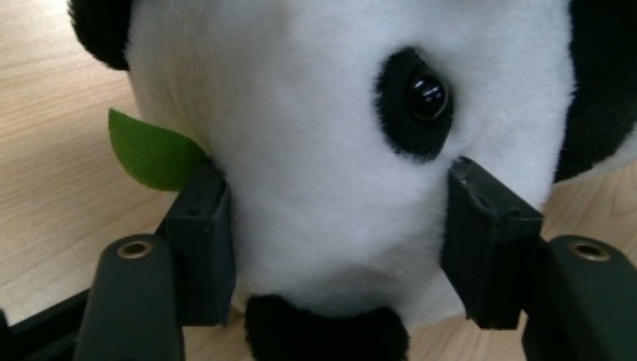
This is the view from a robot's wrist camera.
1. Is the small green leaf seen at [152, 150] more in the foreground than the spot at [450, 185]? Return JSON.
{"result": false}
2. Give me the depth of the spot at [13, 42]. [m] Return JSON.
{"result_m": 0.162}
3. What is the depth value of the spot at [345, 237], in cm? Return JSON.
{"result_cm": 9.4}
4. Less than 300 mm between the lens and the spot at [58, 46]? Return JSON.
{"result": true}
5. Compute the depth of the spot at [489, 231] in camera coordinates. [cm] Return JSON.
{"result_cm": 7.2}
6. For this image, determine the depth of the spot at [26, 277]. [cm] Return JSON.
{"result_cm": 11.9}
